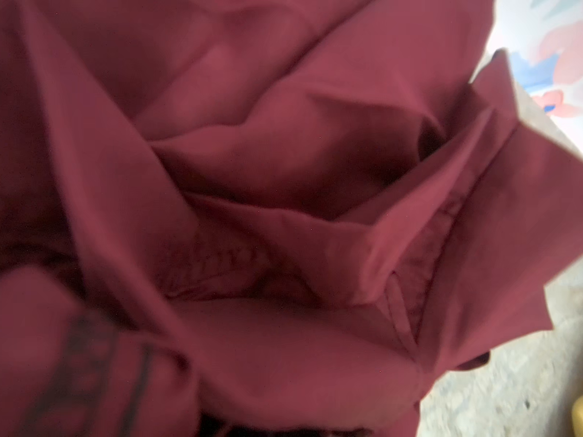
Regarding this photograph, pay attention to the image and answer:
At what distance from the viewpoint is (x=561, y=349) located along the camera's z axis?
0.194 m

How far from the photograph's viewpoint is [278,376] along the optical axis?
62 millimetres

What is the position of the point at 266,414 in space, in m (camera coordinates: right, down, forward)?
(-0.006, 0.044, 0.057)

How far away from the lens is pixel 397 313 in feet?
0.300

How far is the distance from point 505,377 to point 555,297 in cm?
8.2

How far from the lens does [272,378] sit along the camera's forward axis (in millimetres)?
61

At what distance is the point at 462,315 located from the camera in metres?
0.085

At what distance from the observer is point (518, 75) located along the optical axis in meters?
0.252

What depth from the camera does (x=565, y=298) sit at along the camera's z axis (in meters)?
0.206

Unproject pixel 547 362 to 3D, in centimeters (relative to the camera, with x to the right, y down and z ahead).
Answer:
(18.3, 9.7, 18.6)

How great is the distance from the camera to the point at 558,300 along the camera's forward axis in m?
0.202

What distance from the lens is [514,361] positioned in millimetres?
174

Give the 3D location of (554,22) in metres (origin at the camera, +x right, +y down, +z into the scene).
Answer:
(0.214, -0.149, 0.217)

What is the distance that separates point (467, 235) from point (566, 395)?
8.11 inches
